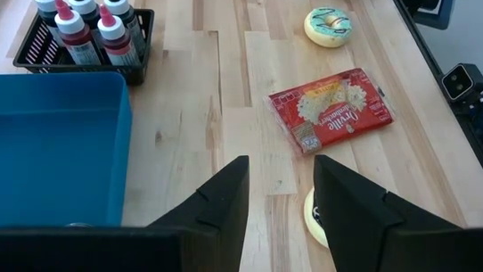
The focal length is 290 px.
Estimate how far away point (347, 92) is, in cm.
42.8
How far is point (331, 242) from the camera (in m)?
0.089
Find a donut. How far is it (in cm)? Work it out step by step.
Pixel: (327, 21)
Opposite edges: (305, 21), (349, 32)
Size in pixels = √((349 - 305)² + (32 - 21)²) = 45 px
Real size ≈ 7.6 cm
Depth = focal length · real size / size in pixels = 290 · 7.6 / 45 = 49.0 cm
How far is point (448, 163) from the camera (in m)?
0.400
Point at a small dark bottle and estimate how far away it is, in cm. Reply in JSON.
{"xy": [121, 9], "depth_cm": 36.0}
